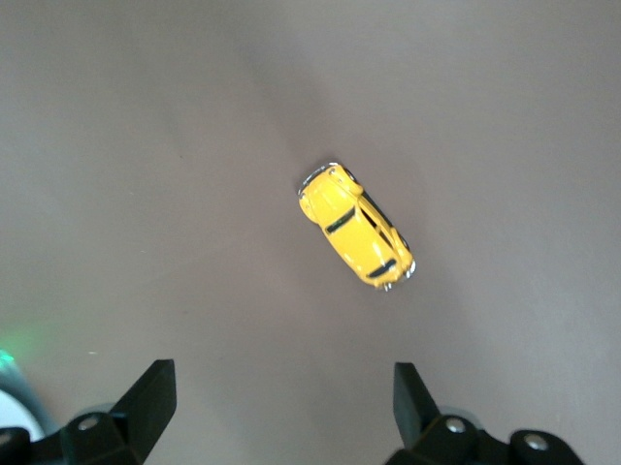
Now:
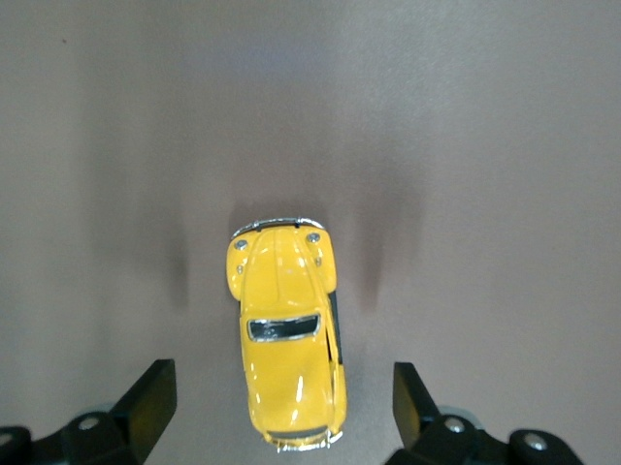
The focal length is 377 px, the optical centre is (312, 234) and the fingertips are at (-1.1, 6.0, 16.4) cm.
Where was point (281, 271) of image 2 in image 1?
[326, 197]
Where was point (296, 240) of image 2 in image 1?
[326, 178]
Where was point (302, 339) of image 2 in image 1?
[350, 221]
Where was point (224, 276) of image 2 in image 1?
[304, 215]
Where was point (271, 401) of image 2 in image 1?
[356, 257]
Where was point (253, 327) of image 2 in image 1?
[328, 229]
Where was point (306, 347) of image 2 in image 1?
[355, 224]
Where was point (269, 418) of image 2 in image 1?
[361, 266]
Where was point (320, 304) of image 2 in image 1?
[352, 201]
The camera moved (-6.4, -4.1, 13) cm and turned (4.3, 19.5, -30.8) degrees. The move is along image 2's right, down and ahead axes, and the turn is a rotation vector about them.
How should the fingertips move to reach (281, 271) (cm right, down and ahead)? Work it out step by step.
Match in image 1: (326, 197)
Lens distortion: small
Corrected for the turn = (326, 197) rotated by (-4.3, -19.5, 30.8) degrees = (211, 201)
Parallax in x = 211 - 281 = -70 px
Pixels from centre = 211 - 312 = -101 px
Depth = (focal length × move right - pixels from centre × move ahead) / parallax = (377 × (-6.4) - (-101) × 13) / (-70) = (-2412.8 - (-1313)) / (-70) = -1099.8 / (-70) = 15.7 cm
Right of the camera = (x - centre x) × depth / focal length = (281 - 312) × 15.7 / 377 = -1.3 cm
Down from the camera = (y - centre y) × depth / focal length = (271 - 234) × 15.7 / 377 = 1.5 cm
Offset = (right, down, depth) - fingertips = (-1.3, 1.5, 15.7) - (-1.1, 6.0, 16.4) = (-0.2, -4.5, -0.7) cm
Is that point where the fingertips would close? no
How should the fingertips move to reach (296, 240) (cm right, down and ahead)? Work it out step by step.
Match in image 1: (326, 178)
Lens distortion: small
Corrected for the turn = (326, 178) rotated by (-4.3, -19.5, 30.8) degrees = (221, 185)
Parallax in x = 221 - 296 = -75 px
Pixels from centre = 221 - 312 = -91 px
Depth = (focal length × move right - pixels from centre × move ahead) / parallax = (377 × (-6.4) - (-91) × 13) / (-75) = (-2412.8 - (-1183)) / (-75) = -1229.8 / (-75) = 16.4 cm
Right of the camera = (x - centre x) × depth / focal length = (296 - 312) × 16.4 / 377 = -0.7 cm
Down from the camera = (y - centre y) × depth / focal length = (240 - 234) × 16.4 / 377 = 0.3 cm
Offset = (right, down, depth) - fingertips = (-0.7, 0.3, 16.4) - (-1.1, 6.0, 16.4) = (0.4, -5.7, 0.0) cm
Is that point where the fingertips would close? no
